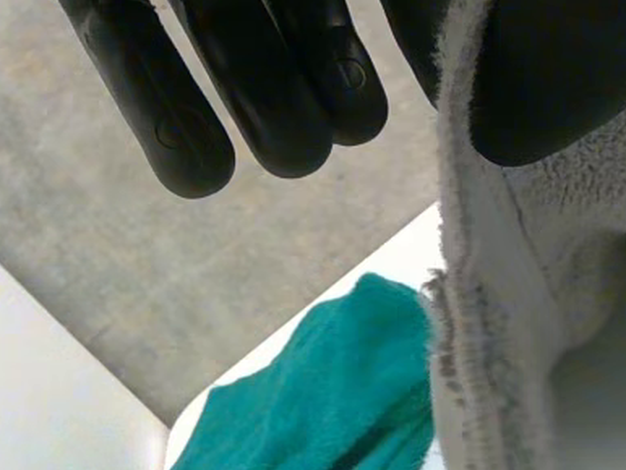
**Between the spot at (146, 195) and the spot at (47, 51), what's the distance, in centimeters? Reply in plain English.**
Straight-line distance, the spot at (146, 195) to the spot at (47, 51): 18.7 centimeters.

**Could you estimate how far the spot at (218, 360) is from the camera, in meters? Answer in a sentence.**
In this image, the depth of the spot at (218, 360) is roughly 0.808 meters.

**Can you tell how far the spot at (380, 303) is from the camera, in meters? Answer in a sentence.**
The camera is separated from the spot at (380, 303) by 0.445 meters.

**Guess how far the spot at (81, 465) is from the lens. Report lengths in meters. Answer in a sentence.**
From the viewpoint of this photo, the spot at (81, 465) is 0.612 meters away.

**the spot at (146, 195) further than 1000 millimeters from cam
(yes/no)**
no

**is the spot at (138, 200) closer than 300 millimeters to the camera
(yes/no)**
no

